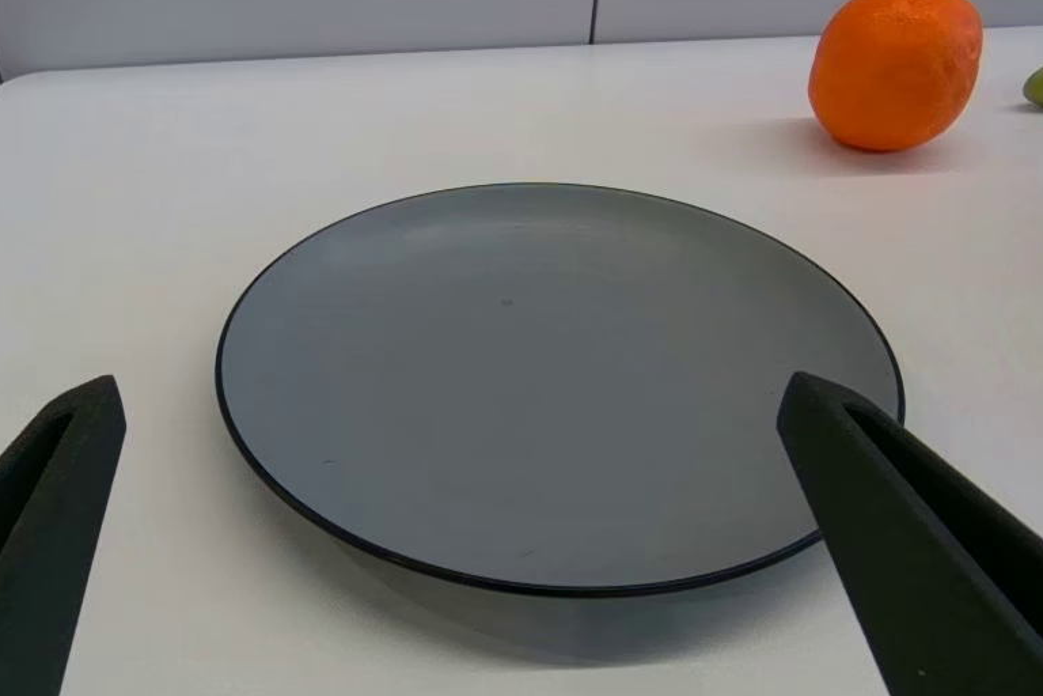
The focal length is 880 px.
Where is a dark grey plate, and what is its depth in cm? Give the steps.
Pixel: (560, 386)
Edge pixels: (217, 389), (902, 389)
Size in the image = 902 - 217 = 685 px
Real size: about 21.5 cm
Distance from the camera = focal length * real size / size in the image = 880 * 21.5 / 685 = 27.6 cm
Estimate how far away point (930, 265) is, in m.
0.364
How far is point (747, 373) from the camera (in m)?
0.302
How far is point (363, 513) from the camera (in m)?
0.258
